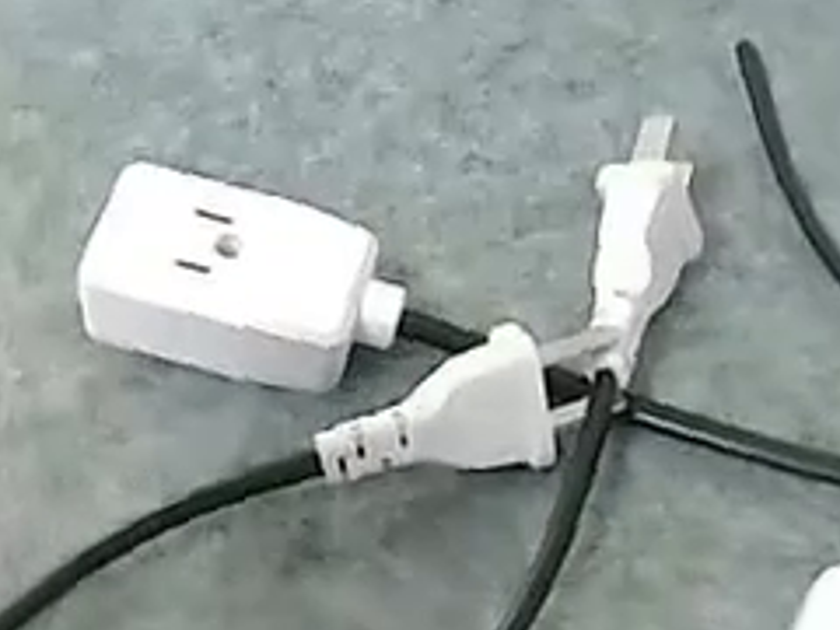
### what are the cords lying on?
they're lying on a mottled grayish-green surface.

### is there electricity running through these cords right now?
can't tell from a photo.

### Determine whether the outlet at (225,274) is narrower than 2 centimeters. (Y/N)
N

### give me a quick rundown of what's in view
a few dark cords cross each other on a mottled gray-green surface. there are two white plugs with metal prongs and a boxy white socket on a cord. part of something white also pokes in at the bottom right corner.

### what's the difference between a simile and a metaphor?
a simile compares things using words like "like" or "as", while a metaphor says one thing is another.

